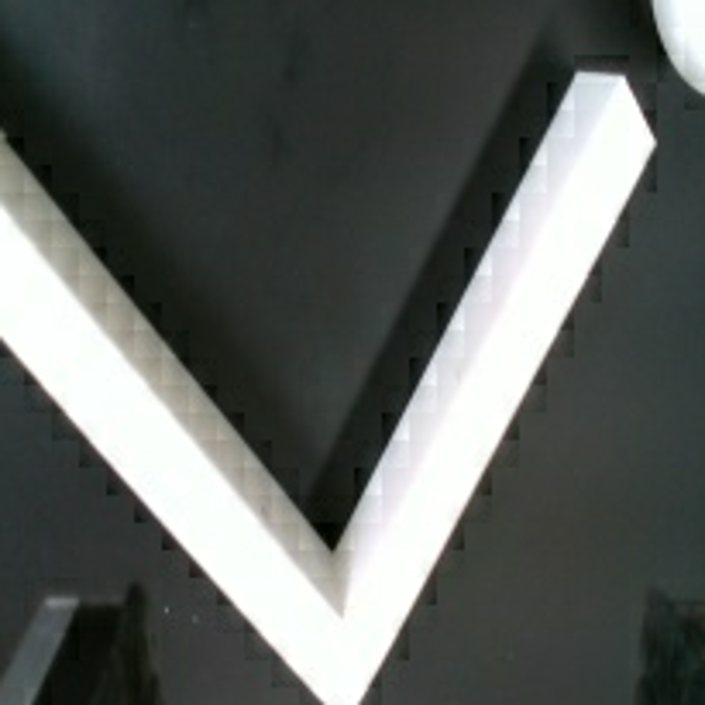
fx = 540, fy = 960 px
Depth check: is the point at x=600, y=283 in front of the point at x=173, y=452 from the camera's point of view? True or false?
false

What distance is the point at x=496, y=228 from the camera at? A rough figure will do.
0.22 metres

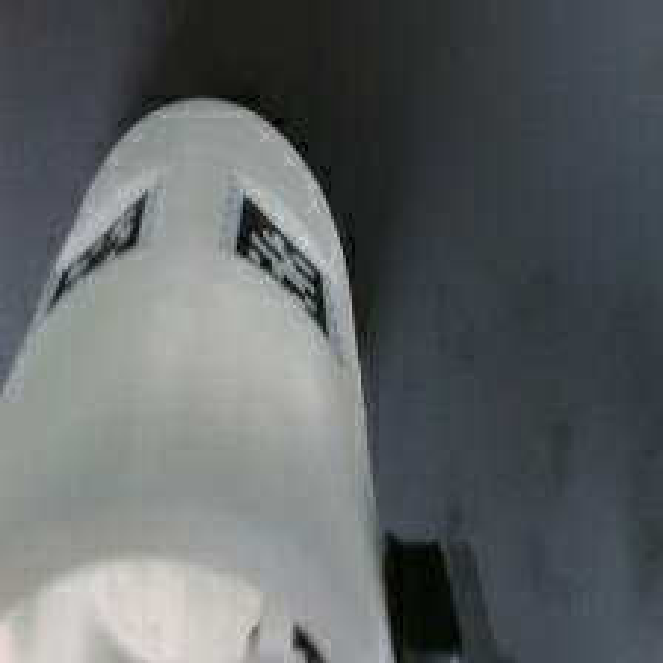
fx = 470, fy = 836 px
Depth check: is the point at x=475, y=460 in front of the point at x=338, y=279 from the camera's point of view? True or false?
false

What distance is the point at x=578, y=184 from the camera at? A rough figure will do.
0.14 metres

